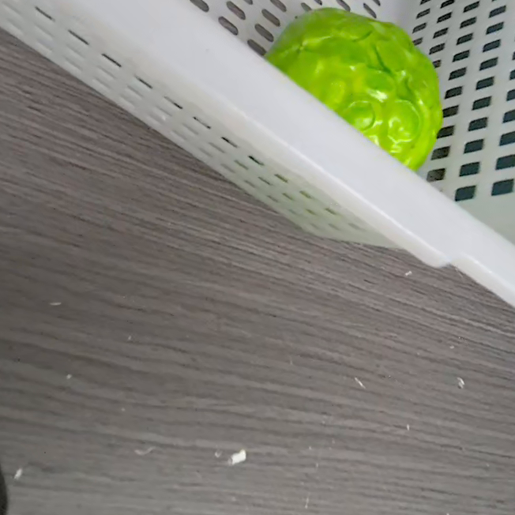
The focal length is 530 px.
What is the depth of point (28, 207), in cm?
17.7
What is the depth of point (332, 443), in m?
0.208
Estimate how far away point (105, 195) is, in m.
0.191
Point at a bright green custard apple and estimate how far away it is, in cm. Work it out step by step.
Location: (355, 58)
Edges: (299, 17), (440, 126)
Size in pixels = √((440 - 299)² + (126 - 17)²) = 178 px
Actual size ≈ 6.1 cm
Depth = focal length × actual size / size in pixels = 530 × 6.1 / 178 = 18.2 cm
